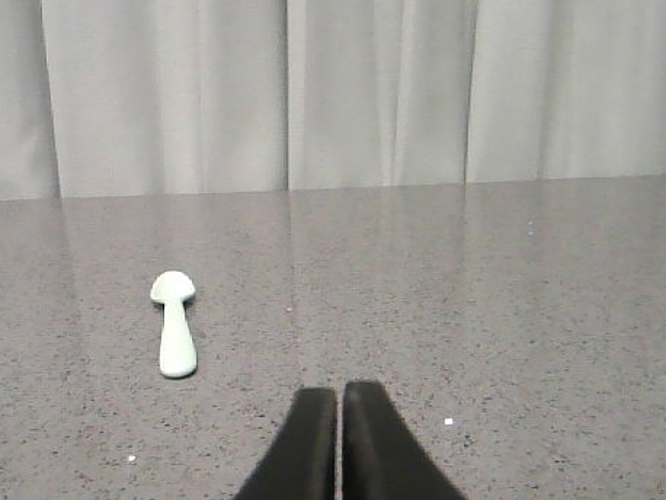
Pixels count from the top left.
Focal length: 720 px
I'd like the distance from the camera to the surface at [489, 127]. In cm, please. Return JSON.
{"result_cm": 90.2}

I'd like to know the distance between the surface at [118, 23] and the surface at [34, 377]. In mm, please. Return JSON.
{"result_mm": 519}

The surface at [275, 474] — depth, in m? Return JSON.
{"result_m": 0.088}

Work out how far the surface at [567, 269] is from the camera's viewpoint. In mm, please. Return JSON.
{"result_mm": 599}

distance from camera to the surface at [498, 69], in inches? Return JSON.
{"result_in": 34.6}

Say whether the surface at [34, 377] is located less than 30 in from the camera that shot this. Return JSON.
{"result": true}

